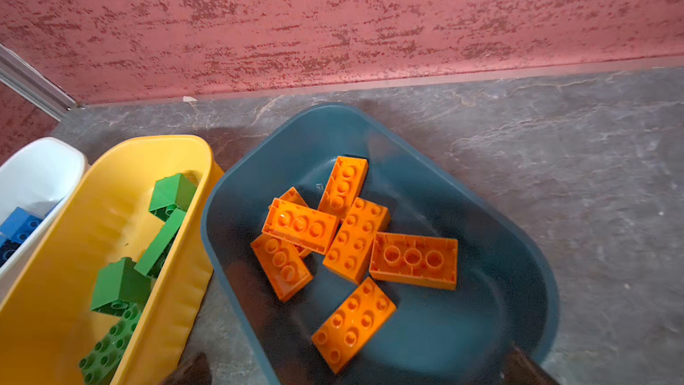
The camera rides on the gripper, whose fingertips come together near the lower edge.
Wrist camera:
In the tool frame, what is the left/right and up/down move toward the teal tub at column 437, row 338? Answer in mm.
64 mm to the right, then 94 mm down
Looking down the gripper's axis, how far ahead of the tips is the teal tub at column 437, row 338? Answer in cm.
8.9 cm
